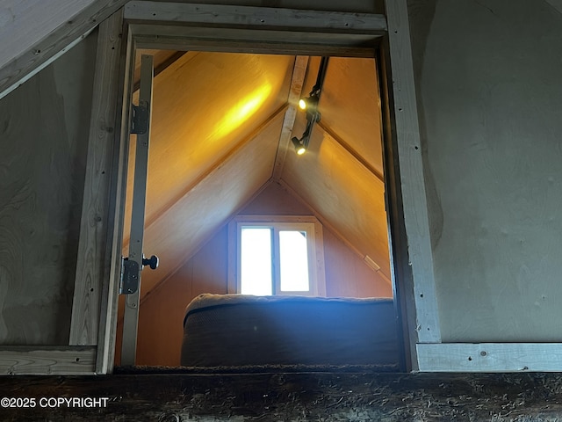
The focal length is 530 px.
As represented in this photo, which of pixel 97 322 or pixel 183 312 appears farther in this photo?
pixel 183 312

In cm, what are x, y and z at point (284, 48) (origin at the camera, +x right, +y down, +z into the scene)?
(1, -54, 176)

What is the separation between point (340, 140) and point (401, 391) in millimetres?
2273

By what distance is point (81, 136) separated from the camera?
1539 mm

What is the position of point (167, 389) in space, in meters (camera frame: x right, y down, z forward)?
(-0.28, 0.44, 1.30)

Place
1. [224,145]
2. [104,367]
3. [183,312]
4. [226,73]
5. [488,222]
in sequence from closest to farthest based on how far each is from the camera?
1. [104,367]
2. [488,222]
3. [226,73]
4. [224,145]
5. [183,312]

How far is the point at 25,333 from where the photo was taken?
1.34 m

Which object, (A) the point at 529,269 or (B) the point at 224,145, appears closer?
(A) the point at 529,269

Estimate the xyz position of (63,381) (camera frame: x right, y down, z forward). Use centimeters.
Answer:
(-53, 41, 129)

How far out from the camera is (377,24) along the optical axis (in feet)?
5.67

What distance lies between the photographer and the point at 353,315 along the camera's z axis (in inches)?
75.8

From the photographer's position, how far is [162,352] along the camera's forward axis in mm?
4496

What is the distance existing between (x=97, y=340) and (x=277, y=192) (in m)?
3.94

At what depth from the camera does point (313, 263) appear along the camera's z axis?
4969 millimetres

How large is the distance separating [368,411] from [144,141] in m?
1.01

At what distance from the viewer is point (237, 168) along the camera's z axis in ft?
13.3

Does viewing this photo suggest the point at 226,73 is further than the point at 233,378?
Yes

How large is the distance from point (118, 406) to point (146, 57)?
1079 millimetres

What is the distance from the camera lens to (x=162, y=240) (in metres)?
3.80

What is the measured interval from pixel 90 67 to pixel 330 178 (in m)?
2.67

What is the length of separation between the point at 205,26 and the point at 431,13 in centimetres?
76

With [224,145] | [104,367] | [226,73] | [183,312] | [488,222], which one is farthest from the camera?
[183,312]

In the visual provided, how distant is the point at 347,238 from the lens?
4.94 m
